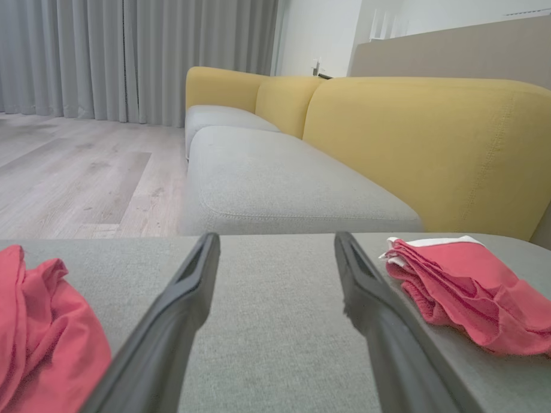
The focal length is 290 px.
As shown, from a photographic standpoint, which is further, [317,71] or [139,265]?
[317,71]

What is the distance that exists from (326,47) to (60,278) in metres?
2.270

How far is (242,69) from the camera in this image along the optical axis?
11.105 ft

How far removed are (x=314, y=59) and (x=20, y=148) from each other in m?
2.132

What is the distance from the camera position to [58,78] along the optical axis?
2927 millimetres

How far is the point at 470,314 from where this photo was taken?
0.232m

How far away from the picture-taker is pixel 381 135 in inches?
39.11

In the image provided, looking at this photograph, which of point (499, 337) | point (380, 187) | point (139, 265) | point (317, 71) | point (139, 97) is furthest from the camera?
point (139, 97)

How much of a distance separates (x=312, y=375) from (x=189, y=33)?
142.60 inches

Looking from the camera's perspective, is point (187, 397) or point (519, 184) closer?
point (187, 397)

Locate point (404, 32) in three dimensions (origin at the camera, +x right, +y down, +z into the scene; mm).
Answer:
(760, -1028, 1731)

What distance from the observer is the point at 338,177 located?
823 mm

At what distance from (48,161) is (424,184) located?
6.499ft

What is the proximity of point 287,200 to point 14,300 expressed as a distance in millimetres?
504

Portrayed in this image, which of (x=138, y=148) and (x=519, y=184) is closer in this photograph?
(x=519, y=184)

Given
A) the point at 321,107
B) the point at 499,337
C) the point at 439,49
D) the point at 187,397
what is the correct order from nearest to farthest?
the point at 187,397 < the point at 499,337 < the point at 439,49 < the point at 321,107

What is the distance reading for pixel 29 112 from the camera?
293.9cm

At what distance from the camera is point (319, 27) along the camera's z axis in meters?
2.213

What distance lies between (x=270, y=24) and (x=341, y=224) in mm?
3377

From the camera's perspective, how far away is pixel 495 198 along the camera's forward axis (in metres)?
0.688

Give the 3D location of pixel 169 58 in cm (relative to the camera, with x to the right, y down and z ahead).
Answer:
(-112.4, -157.4, 314.5)

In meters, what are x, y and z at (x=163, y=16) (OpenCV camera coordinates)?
(-1.140, -1.935, 2.992)

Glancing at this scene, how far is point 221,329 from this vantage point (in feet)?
0.759
